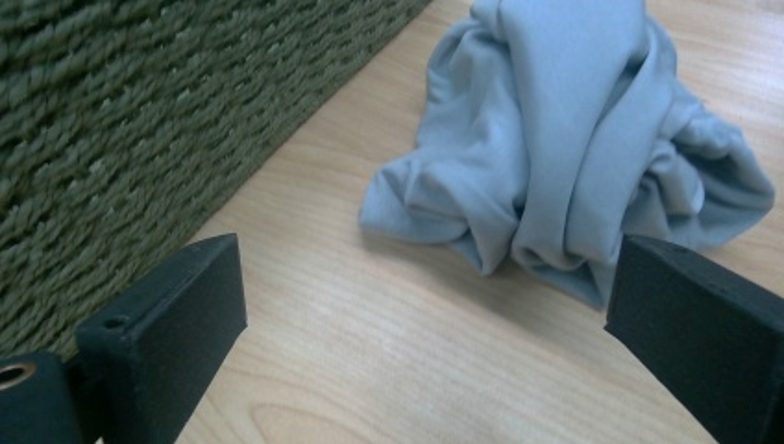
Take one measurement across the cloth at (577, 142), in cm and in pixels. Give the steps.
Real size ≈ 16.4 cm
Endpoints: (427, 83), (760, 215)
Apparent size = √((760 − 427)² + (215 − 83)²) = 358 px
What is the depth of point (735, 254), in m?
0.190
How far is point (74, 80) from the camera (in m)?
0.117
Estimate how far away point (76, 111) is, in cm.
12.2
